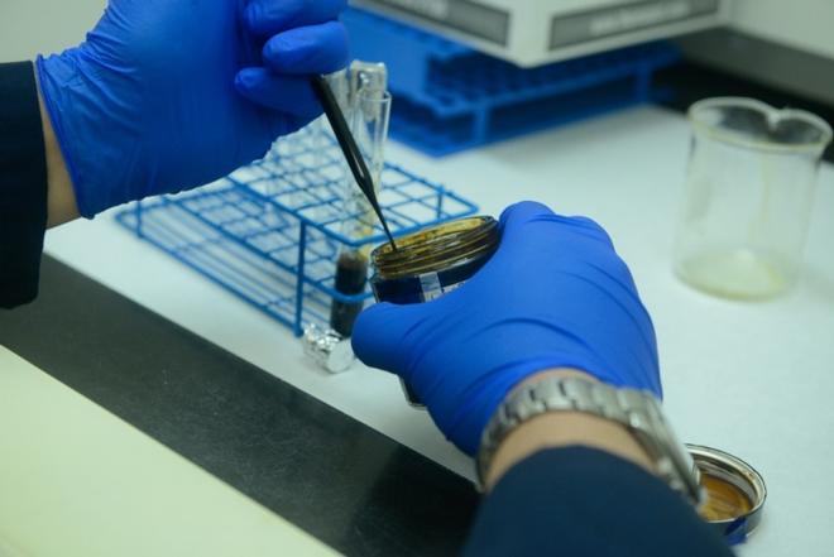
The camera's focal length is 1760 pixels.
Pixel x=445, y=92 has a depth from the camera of 1085mm.
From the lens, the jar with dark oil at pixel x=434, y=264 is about 780mm away.
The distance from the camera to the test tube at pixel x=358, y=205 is 884mm.
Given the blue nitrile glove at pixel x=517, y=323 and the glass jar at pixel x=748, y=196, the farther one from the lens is the glass jar.
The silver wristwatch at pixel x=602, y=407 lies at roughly 690mm from the camera.
